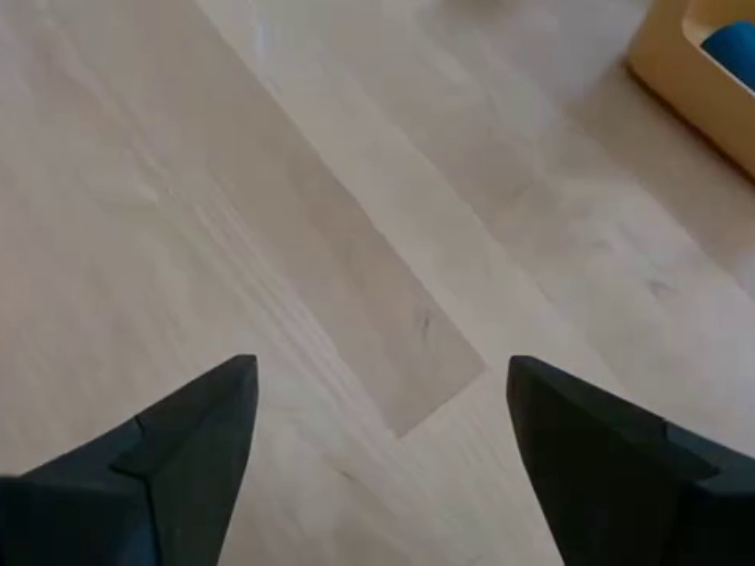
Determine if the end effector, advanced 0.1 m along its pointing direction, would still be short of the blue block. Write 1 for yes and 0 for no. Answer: 1
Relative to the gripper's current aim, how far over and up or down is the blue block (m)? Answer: Right: 0.212 m, up: 0.080 m
